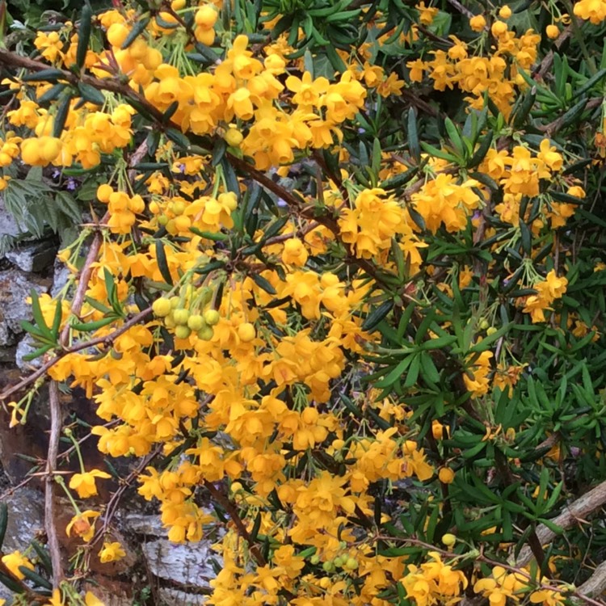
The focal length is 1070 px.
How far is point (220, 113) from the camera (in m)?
0.29
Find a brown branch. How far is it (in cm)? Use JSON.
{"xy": [51, 486], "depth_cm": 32.3}
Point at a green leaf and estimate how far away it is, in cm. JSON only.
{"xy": [413, 135], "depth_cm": 36.0}
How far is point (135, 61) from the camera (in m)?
0.28
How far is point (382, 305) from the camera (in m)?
0.35
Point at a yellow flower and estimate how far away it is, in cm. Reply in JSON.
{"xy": [86, 482], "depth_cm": 35.5}
